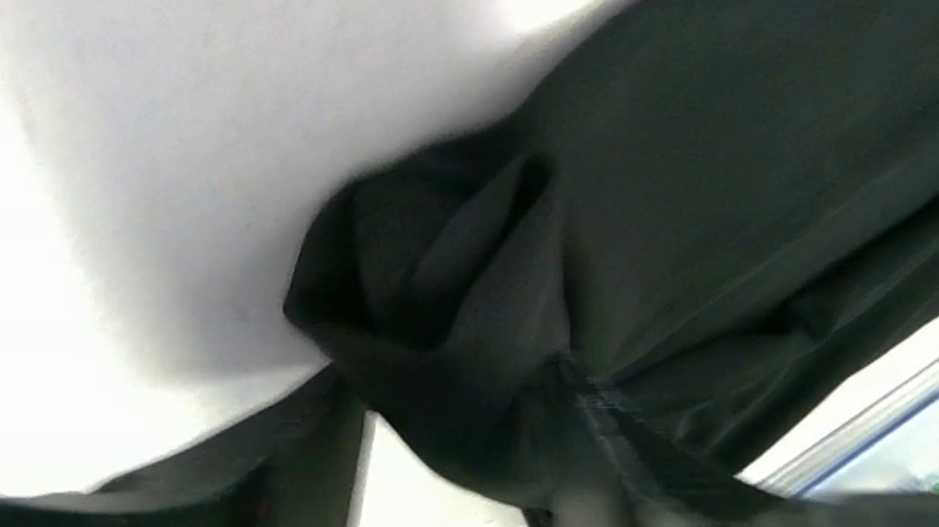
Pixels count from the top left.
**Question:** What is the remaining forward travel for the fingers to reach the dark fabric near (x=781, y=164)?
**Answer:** Roughly 4.9 centimeters

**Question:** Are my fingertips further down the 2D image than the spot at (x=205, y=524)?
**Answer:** No

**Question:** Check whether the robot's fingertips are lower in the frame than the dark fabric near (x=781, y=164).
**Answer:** Yes

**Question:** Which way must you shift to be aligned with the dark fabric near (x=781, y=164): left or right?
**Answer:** Right

